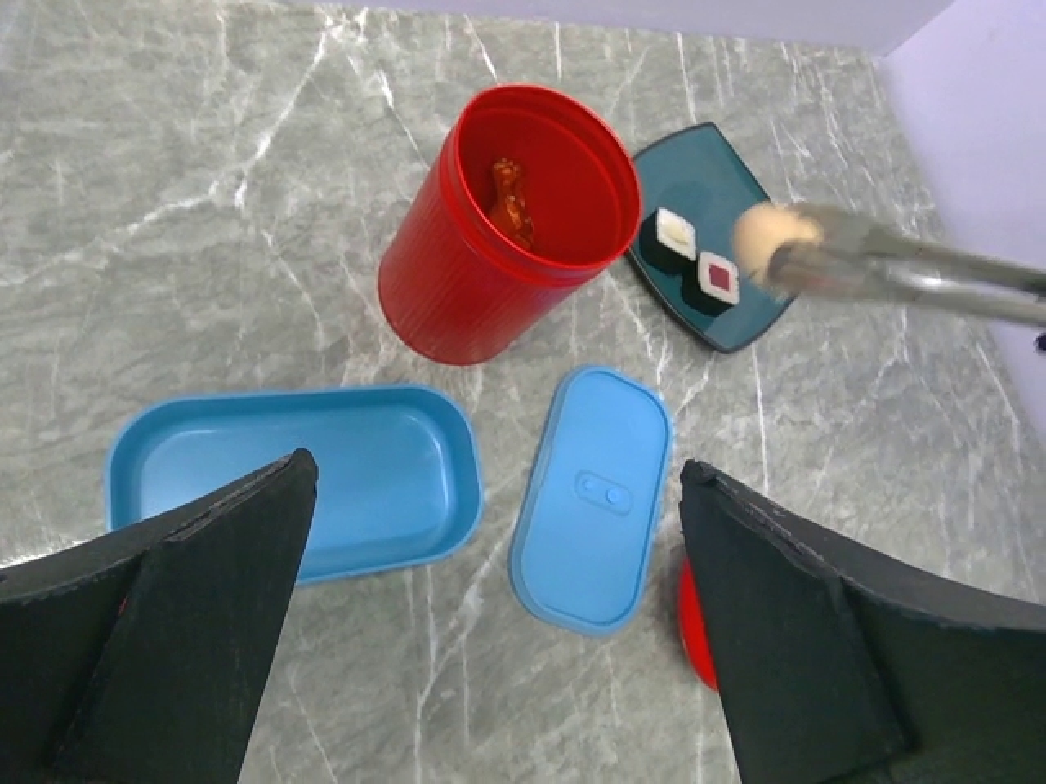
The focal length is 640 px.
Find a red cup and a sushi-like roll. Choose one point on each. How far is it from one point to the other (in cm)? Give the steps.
Red cup: pixel (460, 289), depth ≈ 34.5 cm
Sushi-like roll: pixel (713, 286), depth ≈ 51.2 cm
Gap in the image plane ≈ 19.0 cm
Depth gap = 51.2 − 34.5 = 16.7 cm
Total distance = √(gap in the image plane² + depth gap²) = √(19.0² + 16.7²) = 25.3 cm
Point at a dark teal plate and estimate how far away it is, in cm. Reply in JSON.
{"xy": [692, 172], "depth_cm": 56.9}
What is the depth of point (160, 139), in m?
0.393
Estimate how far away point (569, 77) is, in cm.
56.0
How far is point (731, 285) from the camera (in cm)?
52.3
